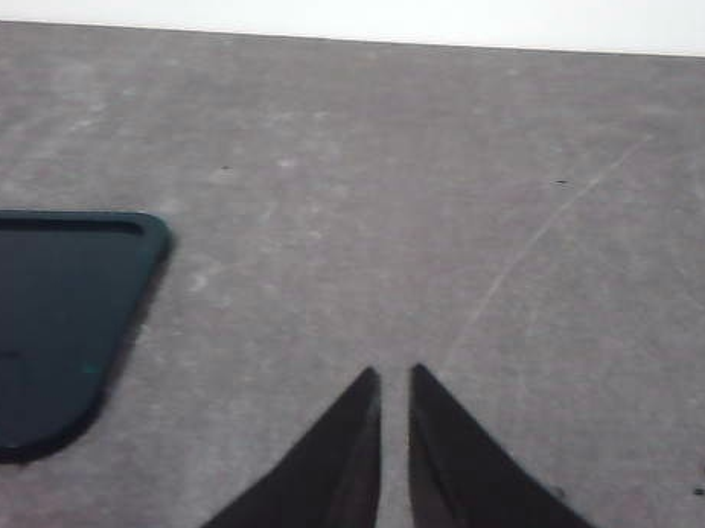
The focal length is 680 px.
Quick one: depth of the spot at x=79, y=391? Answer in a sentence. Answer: I'd say 28.4 cm.
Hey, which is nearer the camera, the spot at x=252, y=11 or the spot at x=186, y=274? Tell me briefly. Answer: Looks like the spot at x=186, y=274.
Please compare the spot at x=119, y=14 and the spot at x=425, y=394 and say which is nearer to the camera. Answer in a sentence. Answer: The spot at x=425, y=394 is closest.
